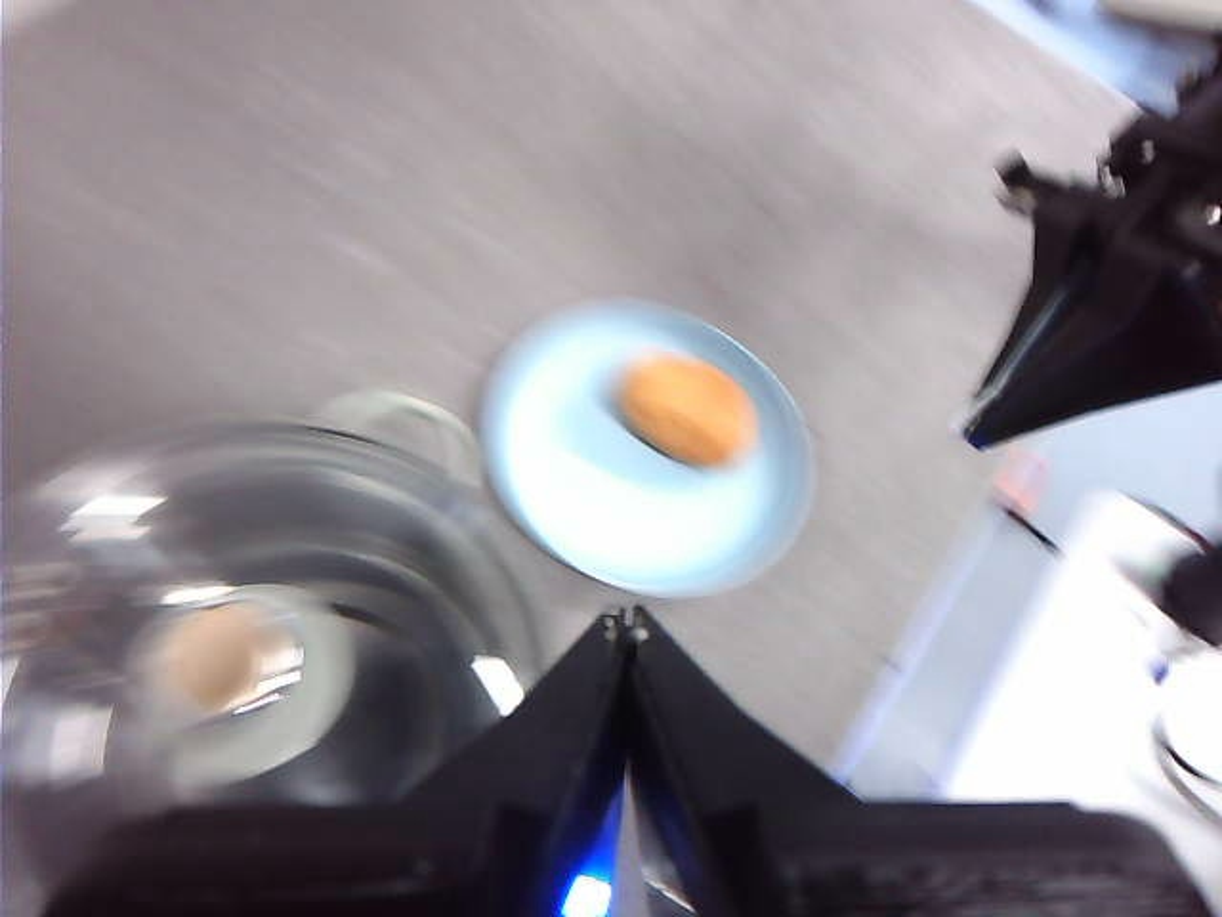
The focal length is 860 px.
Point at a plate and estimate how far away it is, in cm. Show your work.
Position in the image: (575, 480)
Opposite edges: (494, 365), (797, 533)
Size in pixels = √((797 - 494)² + (533 - 365)²) = 346 px
Physical size ≈ 22.0 cm
Depth = focal length × physical size / size in pixels = 860 × 22.0 / 346 = 54.7 cm
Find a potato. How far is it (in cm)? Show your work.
Position in the image: (688, 409)
Opposite edges: (622, 376), (755, 443)
Size in pixels = √((755 - 622)² + (443 - 376)²) = 149 px
Physical size ≈ 9.5 cm
Depth = focal length × physical size / size in pixels = 860 × 9.5 / 149 = 54.8 cm
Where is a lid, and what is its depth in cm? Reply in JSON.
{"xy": [251, 633], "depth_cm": 30.6}
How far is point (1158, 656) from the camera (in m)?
0.543
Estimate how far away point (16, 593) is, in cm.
35.6
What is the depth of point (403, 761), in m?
0.383
